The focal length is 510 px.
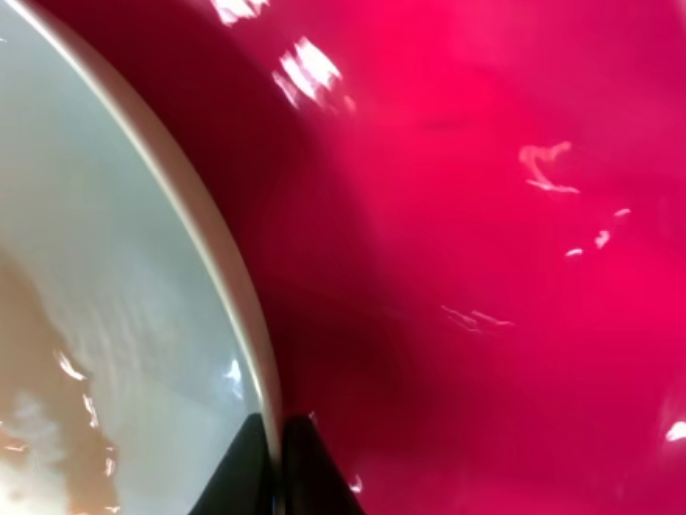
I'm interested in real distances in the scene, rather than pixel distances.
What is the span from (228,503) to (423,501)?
56mm

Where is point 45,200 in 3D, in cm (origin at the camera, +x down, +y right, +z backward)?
(-1.4, -7.3, -11.6)

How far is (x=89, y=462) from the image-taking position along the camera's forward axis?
13.0 cm

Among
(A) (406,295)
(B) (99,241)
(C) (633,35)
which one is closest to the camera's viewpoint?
(C) (633,35)

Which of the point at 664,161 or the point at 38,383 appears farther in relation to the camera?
the point at 38,383

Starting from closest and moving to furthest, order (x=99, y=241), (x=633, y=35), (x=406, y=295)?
(x=633, y=35) < (x=406, y=295) < (x=99, y=241)

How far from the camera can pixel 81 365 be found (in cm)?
12.6

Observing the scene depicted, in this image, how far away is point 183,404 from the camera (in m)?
0.117

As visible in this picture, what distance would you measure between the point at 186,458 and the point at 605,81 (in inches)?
4.49

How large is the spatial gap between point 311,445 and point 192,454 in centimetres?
5.6

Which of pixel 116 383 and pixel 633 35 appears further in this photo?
pixel 116 383

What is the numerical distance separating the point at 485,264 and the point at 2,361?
0.432ft

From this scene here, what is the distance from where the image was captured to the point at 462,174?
0.260 feet

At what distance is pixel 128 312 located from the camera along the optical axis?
0.117 m

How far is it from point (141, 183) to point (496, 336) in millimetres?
78

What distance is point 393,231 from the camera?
86mm

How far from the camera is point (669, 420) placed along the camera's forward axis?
0.267 feet

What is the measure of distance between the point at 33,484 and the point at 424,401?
0.381 ft

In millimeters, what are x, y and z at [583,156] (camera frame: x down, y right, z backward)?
(-14, 33, -74)

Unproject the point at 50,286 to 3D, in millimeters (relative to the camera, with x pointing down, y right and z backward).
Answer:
(8, -76, -123)

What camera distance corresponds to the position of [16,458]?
5.33 inches

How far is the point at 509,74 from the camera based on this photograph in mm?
72
